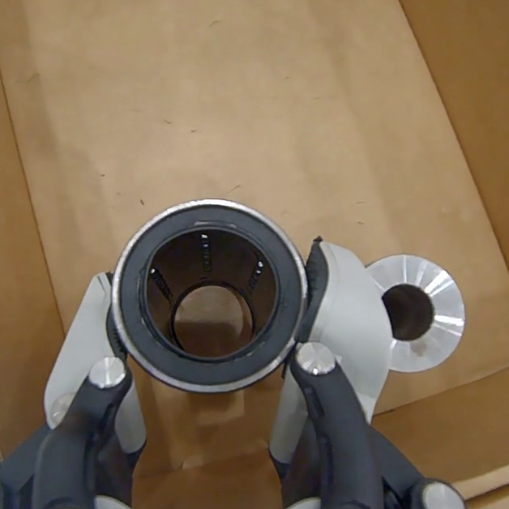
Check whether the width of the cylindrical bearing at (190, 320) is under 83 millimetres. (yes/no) yes
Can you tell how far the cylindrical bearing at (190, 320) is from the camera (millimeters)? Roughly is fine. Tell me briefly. 171 millimetres from the camera.
